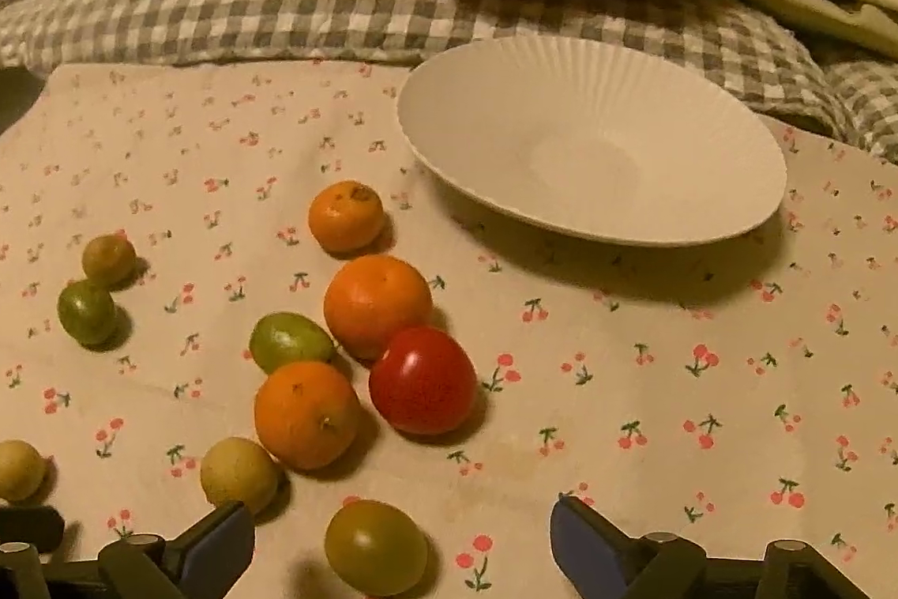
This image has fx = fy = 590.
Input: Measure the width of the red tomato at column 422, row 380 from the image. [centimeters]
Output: 3.9 centimeters
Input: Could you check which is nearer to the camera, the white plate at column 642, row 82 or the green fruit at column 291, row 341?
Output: the green fruit
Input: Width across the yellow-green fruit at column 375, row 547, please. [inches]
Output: 1.3 inches
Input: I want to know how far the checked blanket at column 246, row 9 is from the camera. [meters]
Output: 0.400 meters
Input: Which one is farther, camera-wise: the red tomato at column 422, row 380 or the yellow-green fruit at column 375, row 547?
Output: the red tomato
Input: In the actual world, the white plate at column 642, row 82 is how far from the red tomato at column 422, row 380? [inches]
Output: 10.5 inches
